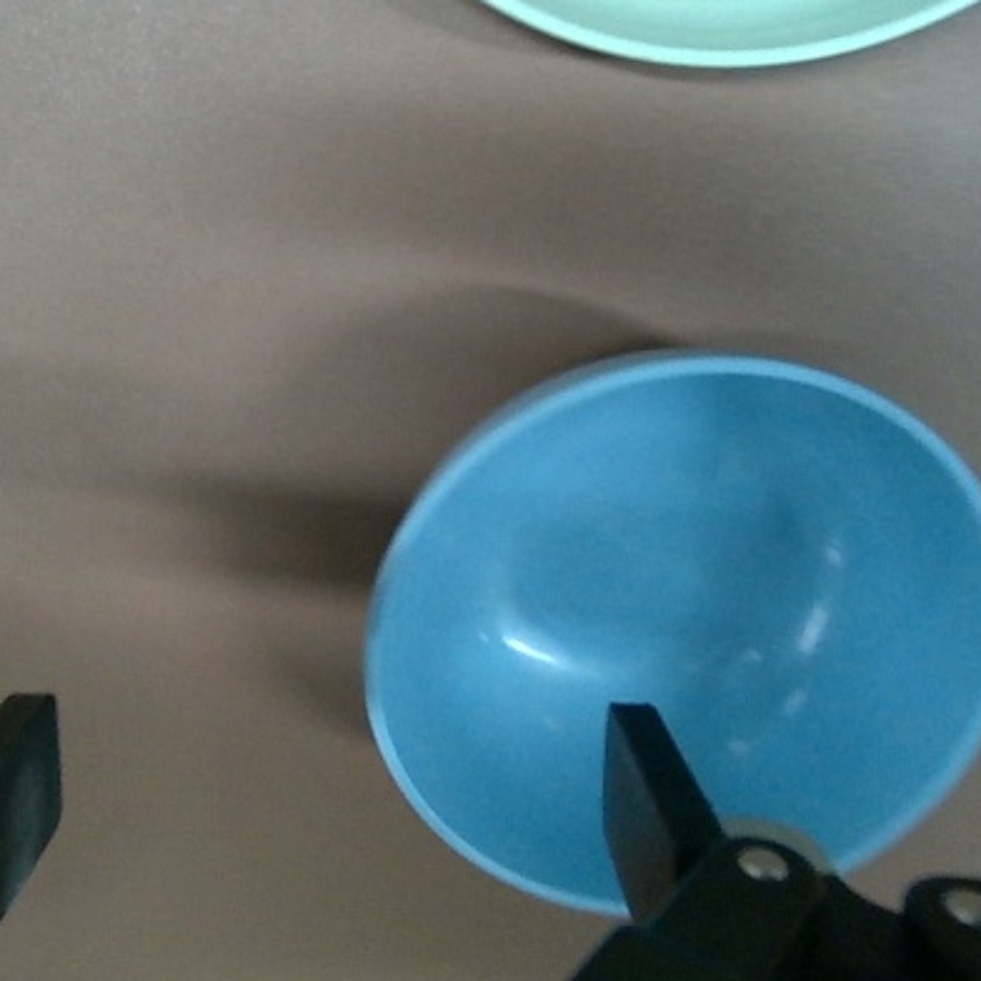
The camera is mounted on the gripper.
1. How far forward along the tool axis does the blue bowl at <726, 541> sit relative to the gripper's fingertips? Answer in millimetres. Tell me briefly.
About 83 millimetres along the axis.
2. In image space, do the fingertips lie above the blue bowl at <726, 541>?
No.
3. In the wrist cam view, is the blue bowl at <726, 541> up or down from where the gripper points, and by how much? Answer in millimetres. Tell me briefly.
It's 17 millimetres up.
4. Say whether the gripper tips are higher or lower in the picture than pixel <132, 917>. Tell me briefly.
In the picture, the gripper tips appear higher than pixel <132, 917>.
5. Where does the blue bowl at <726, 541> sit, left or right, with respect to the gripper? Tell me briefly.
right
